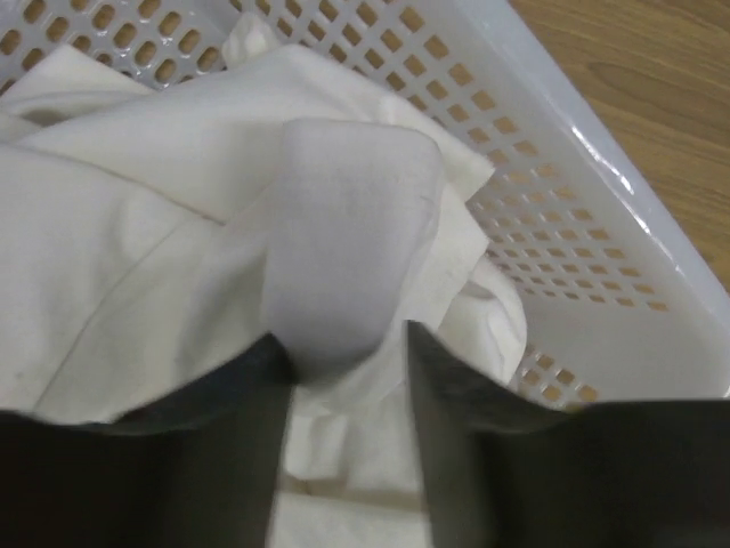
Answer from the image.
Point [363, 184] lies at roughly 11.9 cm from the camera.
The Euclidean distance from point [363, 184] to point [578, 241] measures 9.3 cm.
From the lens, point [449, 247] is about 16.6 cm away.
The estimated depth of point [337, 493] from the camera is 19.9 cm.
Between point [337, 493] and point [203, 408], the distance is 14.2 cm.
